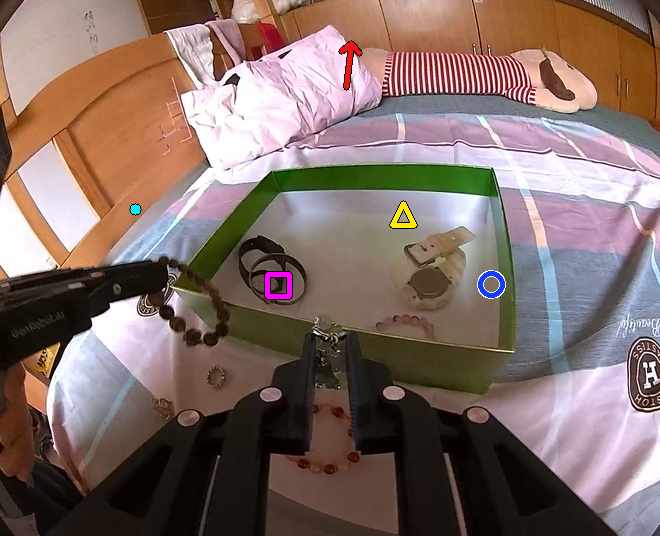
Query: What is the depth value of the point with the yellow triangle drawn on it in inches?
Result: 12.9
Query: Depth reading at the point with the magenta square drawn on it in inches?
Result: 11.4
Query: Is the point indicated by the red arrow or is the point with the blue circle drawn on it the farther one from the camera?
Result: point indicated by the red arrow
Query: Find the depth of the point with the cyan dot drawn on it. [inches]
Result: 21.1
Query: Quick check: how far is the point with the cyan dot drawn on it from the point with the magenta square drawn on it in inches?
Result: 20.1
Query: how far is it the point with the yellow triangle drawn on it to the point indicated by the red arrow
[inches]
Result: 42.6
